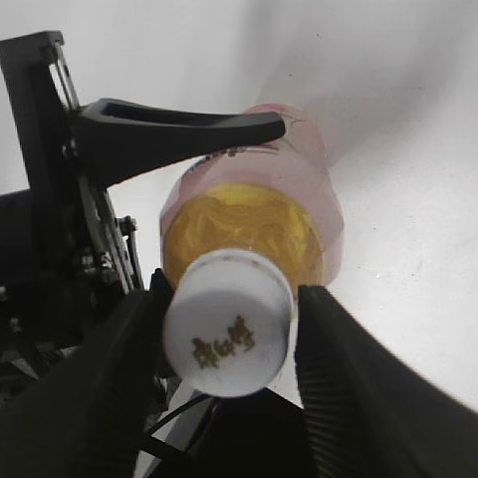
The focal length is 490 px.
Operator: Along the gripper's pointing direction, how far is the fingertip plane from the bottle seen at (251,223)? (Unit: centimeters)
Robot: approximately 3.9cm
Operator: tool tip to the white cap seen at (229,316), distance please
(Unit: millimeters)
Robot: approximately 9mm
